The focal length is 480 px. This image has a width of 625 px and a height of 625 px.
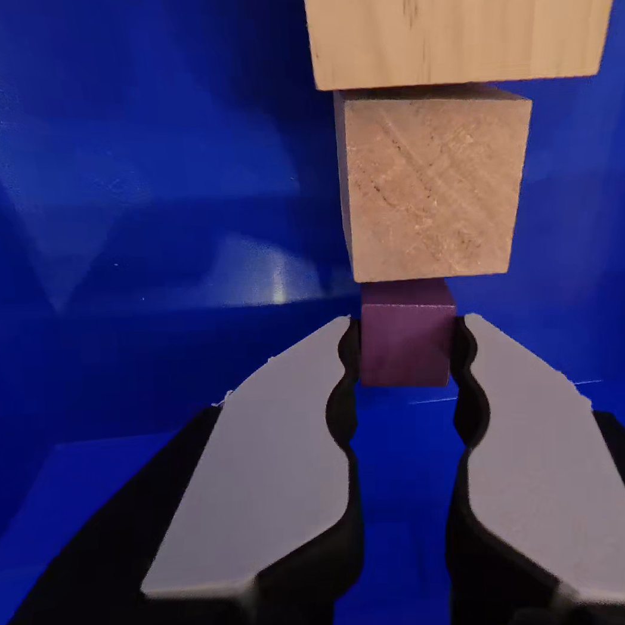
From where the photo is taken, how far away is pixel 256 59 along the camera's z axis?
131mm

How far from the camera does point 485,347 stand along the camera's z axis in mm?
105

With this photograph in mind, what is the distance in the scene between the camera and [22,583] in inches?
6.18

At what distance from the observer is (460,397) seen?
0.10 m

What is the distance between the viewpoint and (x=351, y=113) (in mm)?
98

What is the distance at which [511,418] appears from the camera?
83mm

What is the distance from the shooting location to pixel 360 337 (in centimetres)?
13.0

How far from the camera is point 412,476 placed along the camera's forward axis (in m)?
0.16
